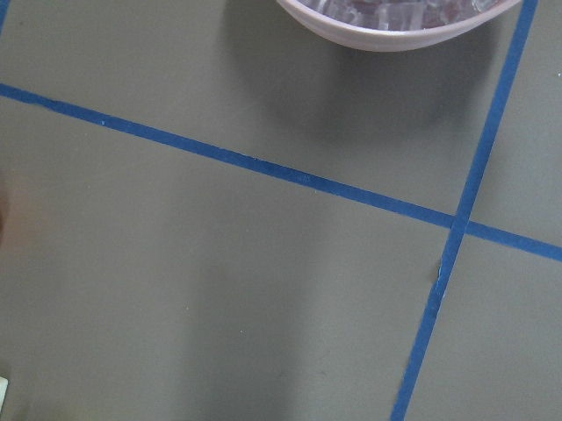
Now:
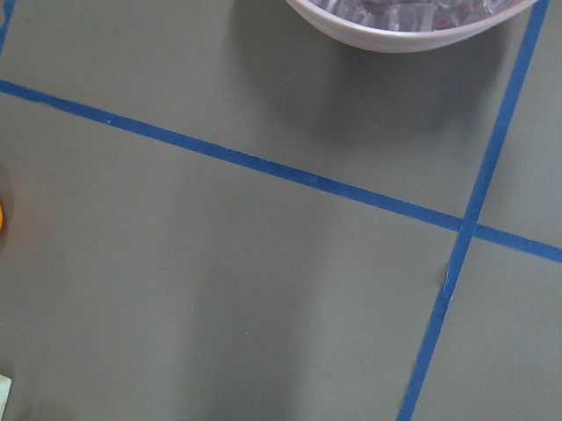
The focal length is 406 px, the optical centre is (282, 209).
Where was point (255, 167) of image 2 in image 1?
[248, 166]
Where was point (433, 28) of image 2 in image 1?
[422, 27]
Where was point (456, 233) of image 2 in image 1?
[448, 230]
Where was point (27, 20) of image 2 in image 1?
[20, 22]
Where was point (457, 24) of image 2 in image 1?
[446, 22]
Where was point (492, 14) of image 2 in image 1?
[480, 12]
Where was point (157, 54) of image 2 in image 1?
[150, 55]
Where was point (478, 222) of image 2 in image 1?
[470, 219]
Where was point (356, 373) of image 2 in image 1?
[351, 370]
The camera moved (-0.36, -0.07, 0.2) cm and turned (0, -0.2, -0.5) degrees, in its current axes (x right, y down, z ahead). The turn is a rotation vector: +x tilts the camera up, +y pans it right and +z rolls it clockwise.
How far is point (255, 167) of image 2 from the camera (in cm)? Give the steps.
Same point in image 1: (248, 166)
Lens distortion: small
Corrected for the turn = (248, 166) rotated by (0, 0.2, 0.5) degrees = (250, 166)
Parallax in x = 250 - 255 = -5 px, too small to triangulate
Estimated depth: about 31.3 cm
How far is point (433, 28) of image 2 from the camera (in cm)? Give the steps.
Same point in image 1: (422, 27)
Lens distortion: small
Corrected for the turn = (422, 27) rotated by (0, 0.2, 0.5) degrees = (425, 28)
Parallax in x = 425 - 433 = -8 px, too small to triangulate
Estimated depth: about 24.7 cm
